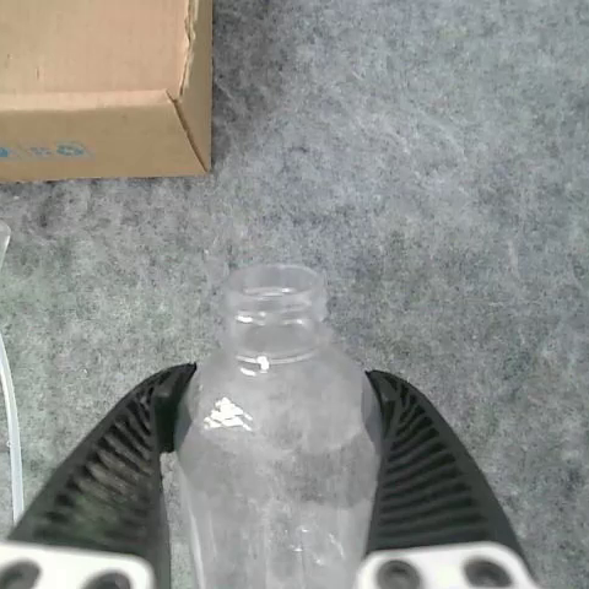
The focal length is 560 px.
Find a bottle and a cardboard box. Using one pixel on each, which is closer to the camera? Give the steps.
Bottle: pixel (280, 422), depth ~ 12.2 cm
Cardboard box: pixel (77, 113), depth ~ 14.2 cm
Depths: 12.2 < 14.2
Closer to the camera: bottle
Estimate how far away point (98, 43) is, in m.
0.204
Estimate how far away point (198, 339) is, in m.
0.188
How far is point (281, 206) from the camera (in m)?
0.191
